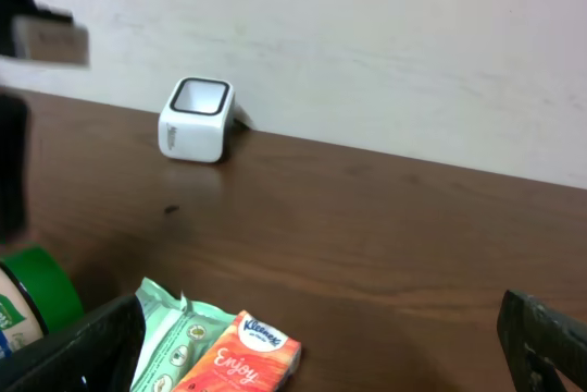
The left-right offset of the green-lidded plastic jar at column 25, row 298 with respect to the end effector is 0.17 m to the left.
Depth aside, aligning with the small orange tissue packet at column 249, row 360 needs a move of 0.04 m to the left and 0.12 m down.
Horizontally, the green-and-white package at column 186, row 322 is offset from the gripper to the left.
From the viewpoint of this photo, the green-lidded plastic jar at column 25, row 298 is 0.20 m away.
